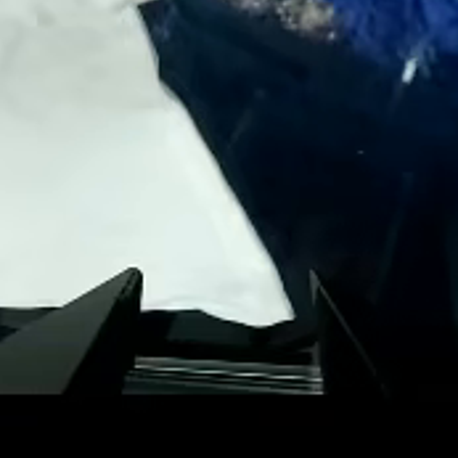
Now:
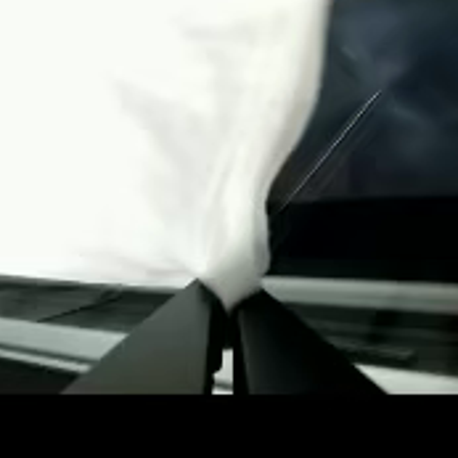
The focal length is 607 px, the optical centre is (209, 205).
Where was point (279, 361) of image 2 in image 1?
on the gripper
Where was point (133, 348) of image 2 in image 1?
on the gripper
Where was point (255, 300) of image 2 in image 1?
on the gripper
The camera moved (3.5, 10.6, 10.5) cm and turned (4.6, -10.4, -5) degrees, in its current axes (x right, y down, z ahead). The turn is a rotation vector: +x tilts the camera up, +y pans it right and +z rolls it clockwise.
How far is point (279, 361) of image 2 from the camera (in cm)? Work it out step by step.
Same point in image 1: it moves with the camera, so can't triangulate
Depth ≈ 13.5 cm
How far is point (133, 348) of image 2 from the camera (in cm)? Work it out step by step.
Same point in image 1: it moves with the camera, so can't triangulate
Depth ≈ 14.2 cm
